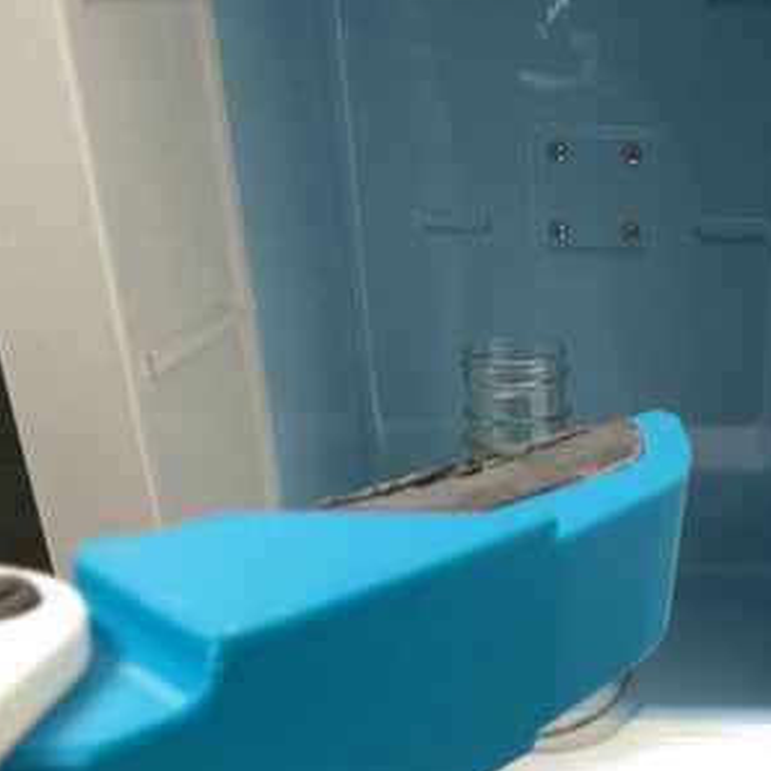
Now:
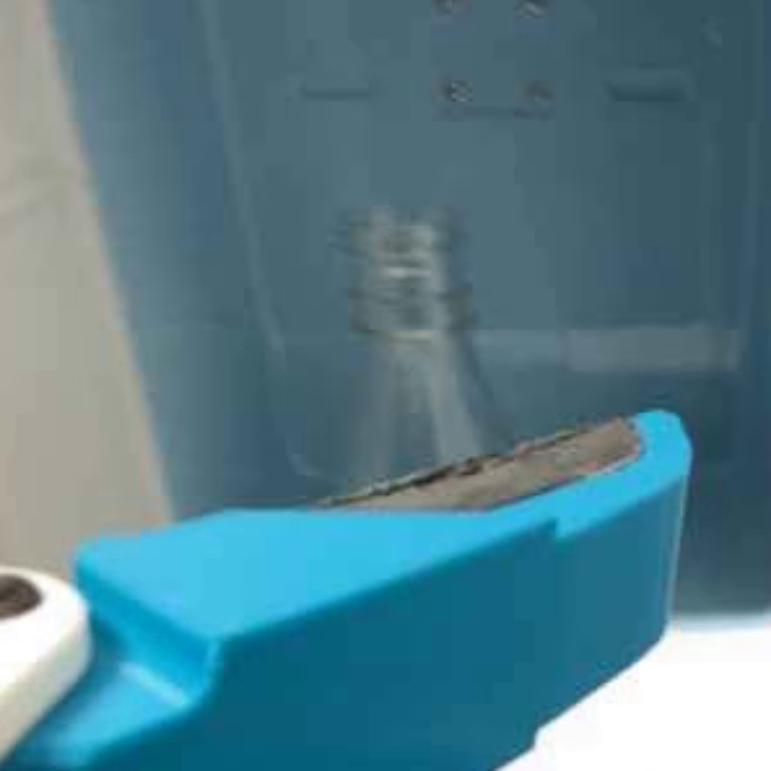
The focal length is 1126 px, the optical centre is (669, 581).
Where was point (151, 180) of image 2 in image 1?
[298, 306]
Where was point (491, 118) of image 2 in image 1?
[590, 252]
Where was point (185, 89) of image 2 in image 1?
[327, 224]
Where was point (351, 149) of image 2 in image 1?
[464, 275]
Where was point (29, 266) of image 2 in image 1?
[208, 389]
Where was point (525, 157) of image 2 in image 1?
[617, 286]
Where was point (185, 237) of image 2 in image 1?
[319, 353]
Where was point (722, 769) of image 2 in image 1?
out of view
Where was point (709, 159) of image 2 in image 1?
out of view
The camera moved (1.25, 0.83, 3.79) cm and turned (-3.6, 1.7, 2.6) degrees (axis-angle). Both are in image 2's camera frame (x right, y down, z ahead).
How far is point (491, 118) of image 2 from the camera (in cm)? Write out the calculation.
Same point in image 1: (590, 252)
Lens distortion: small
Corrected for the turn = (590, 252) rotated by (3.6, -1.7, -2.6) degrees = (538, 177)
Shift in y = 177 - 118 = 59 px
Pixels from centre = 177 - 581 = -404 px
Depth = (focal length * move down - pixels from centre * move ahead) / shift = (1126 * 0.83 - (-404) * 3.79) / 59 = (934.58 - (-1531.16)) / 59 = 2465.74 / 59 = 41.8 cm
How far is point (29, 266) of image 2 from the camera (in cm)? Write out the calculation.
Same point in image 1: (208, 389)
Lens distortion: too large to triangulate
Depth by eye ≈ 28.2 cm
